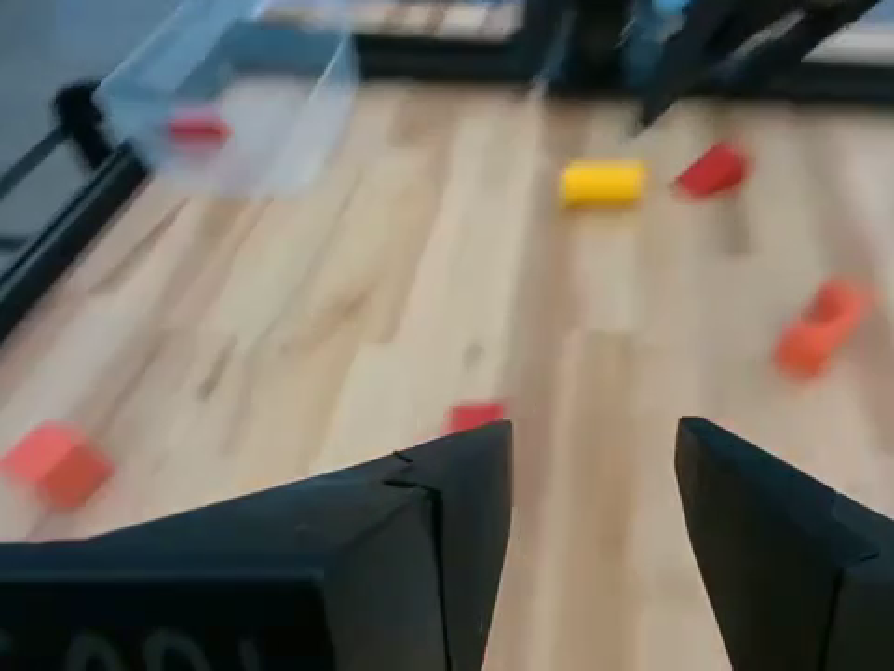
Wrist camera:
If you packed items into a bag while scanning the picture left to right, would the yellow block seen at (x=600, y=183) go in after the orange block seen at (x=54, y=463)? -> Yes.
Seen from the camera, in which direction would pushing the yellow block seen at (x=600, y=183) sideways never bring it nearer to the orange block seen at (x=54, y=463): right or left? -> Right.
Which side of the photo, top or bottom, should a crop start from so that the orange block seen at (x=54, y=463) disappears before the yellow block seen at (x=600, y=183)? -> Bottom.
